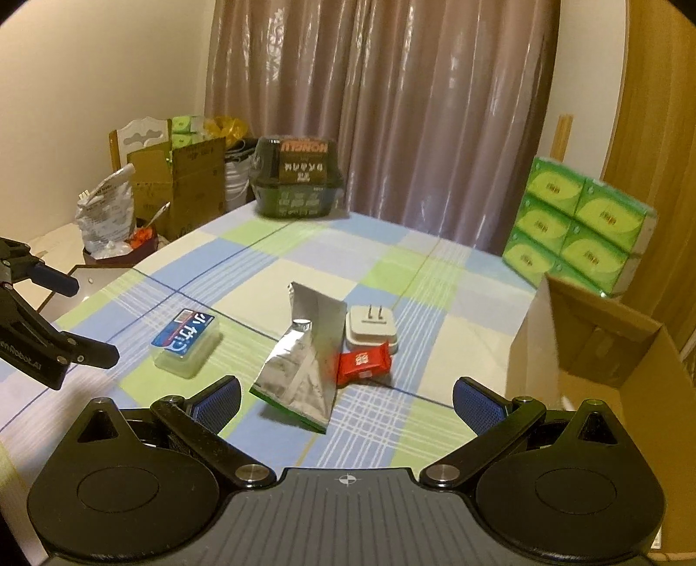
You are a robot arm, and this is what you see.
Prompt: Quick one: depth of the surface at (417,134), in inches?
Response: 53.1 inches.

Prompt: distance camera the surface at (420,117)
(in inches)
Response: 51.1 inches.

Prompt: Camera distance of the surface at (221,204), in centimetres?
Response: 141.9 centimetres.

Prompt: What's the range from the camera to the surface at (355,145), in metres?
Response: 1.411 metres.

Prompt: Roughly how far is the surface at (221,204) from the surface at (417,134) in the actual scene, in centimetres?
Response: 97.7 centimetres.

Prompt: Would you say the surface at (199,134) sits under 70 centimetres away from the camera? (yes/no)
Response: No.

